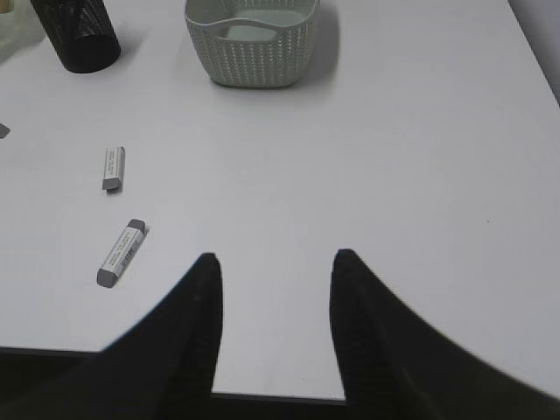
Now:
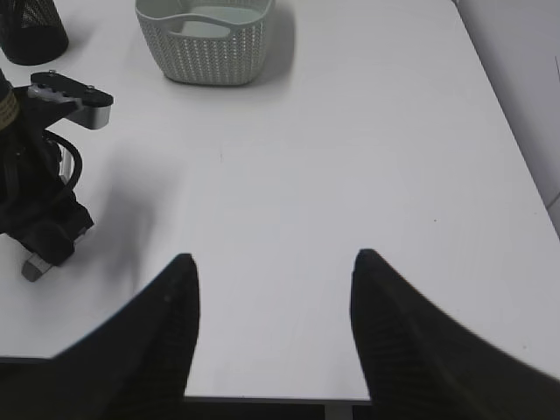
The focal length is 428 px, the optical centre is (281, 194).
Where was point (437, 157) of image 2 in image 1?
[491, 156]
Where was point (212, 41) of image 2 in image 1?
[258, 44]
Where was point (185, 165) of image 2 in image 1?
[231, 167]
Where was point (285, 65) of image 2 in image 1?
[330, 65]
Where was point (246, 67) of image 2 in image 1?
[291, 69]
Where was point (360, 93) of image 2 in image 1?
[408, 91]
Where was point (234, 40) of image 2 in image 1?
[280, 42]
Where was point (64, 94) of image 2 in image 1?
moved
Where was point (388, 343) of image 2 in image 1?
on the gripper
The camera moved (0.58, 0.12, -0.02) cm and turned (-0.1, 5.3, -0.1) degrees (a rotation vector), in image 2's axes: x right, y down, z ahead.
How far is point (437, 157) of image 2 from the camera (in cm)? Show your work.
Match in image 1: (491, 156)
Lens distortion: small
With the camera's turn undone = (491, 156) rotated by (0.1, -5.3, 0.1) degrees = (444, 157)
Parallax in x = 444 - 437 = 7 px, too small to triangulate
Estimated depth ≈ 45.4 cm
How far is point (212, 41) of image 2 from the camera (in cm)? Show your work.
Match in image 1: (258, 44)
Lens distortion: small
With the camera's turn undone = (258, 44) rotated by (0.1, -5.3, 0.1) degrees = (218, 42)
Parallax in x = 218 - 212 = 6 px, too small to triangulate
Estimated depth ≈ 46.0 cm
